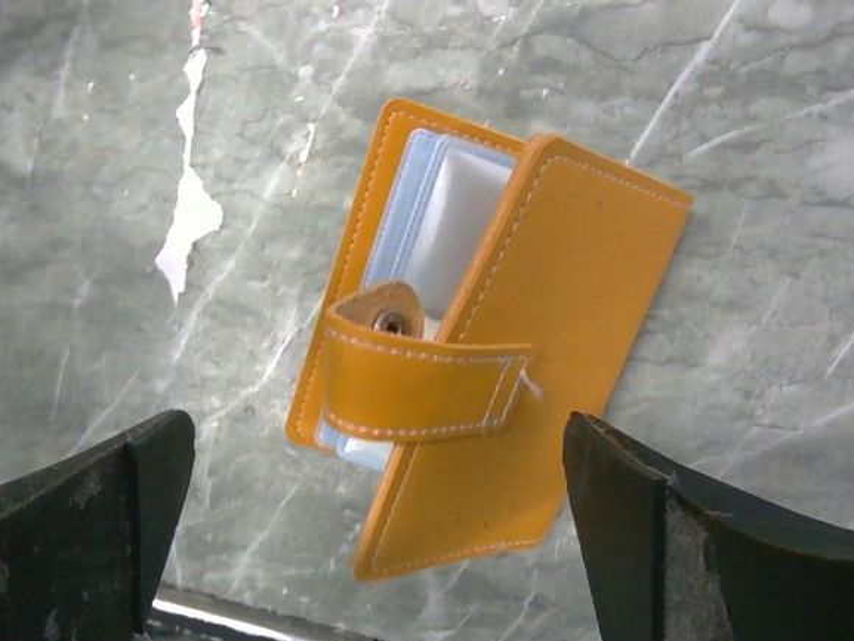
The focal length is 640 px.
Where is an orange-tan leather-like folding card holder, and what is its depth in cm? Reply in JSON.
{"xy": [456, 395], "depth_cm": 13.5}
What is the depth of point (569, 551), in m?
0.20
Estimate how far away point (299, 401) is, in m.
0.20
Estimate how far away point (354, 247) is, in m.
0.18
